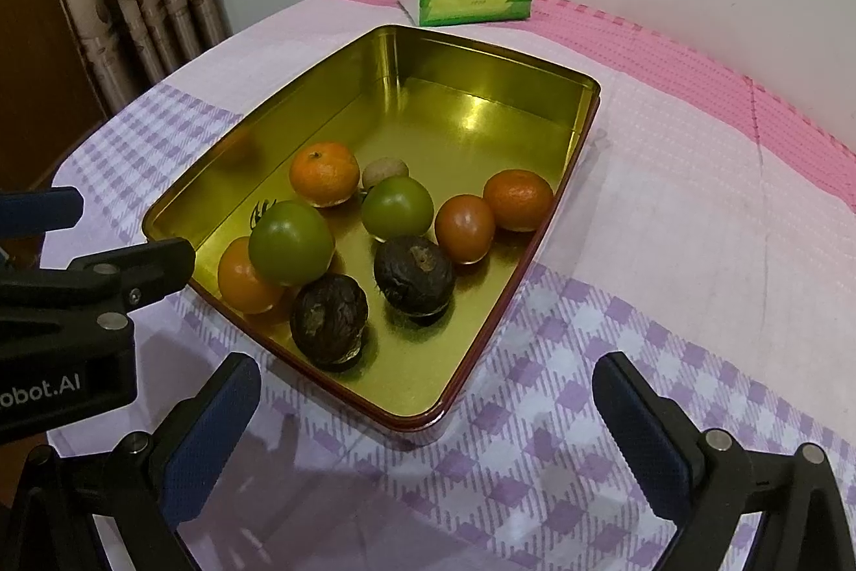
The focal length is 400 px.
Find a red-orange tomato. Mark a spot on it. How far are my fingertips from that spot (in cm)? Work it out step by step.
Where the fingertips would meet: at (430, 349), depth ≈ 12.9 cm
Red-orange tomato: at (463, 227), depth ≈ 18.6 cm
Ahead = object depth − fingertip depth = 18.6 − 12.9 = 5.7 cm
Right of the fingertips ≈ 1.6 cm
Down from the fingertips ≈ -4.2 cm
Straight-line distance = √(ahead² + right² + down²) = √(5.7² + 1.6² + (-4.2)²) = 7.3 cm
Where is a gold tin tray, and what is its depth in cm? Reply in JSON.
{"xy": [467, 110], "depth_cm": 27.9}
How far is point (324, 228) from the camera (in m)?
0.165
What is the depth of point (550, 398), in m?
0.159
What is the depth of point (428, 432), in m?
0.153
